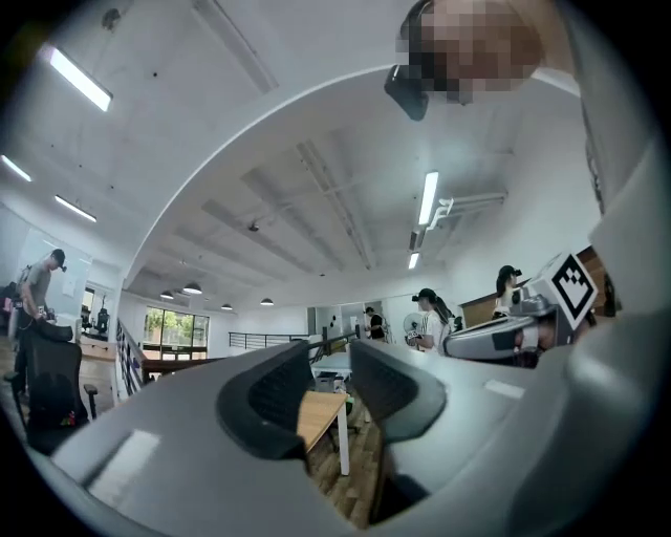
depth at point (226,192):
2.73 m.
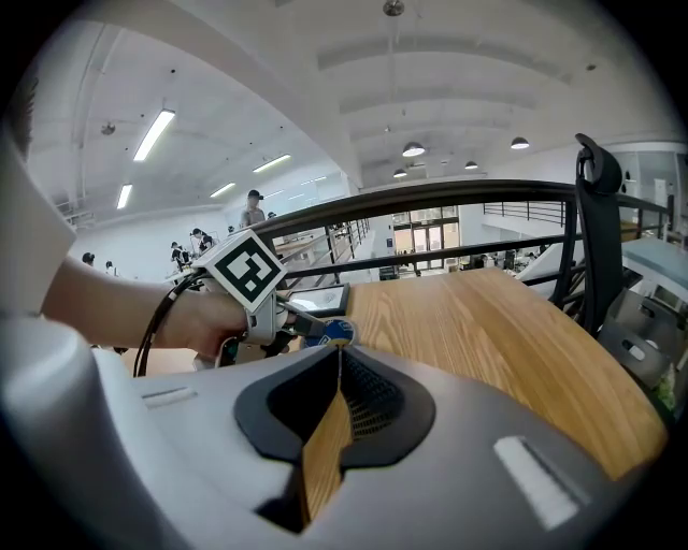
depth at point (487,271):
0.38 m.
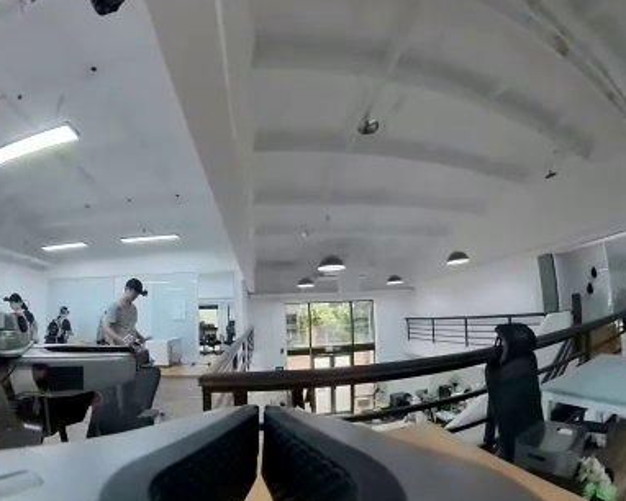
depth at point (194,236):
5.74 m.
